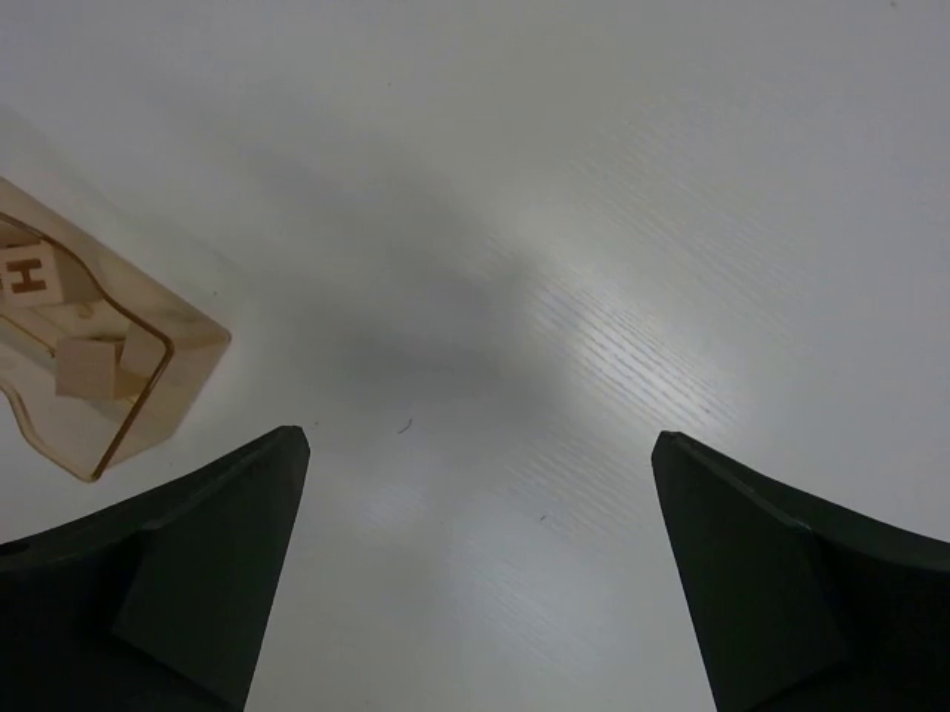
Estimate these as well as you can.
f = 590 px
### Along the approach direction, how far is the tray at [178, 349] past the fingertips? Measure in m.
approximately 0.114 meters

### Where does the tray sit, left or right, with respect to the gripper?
left

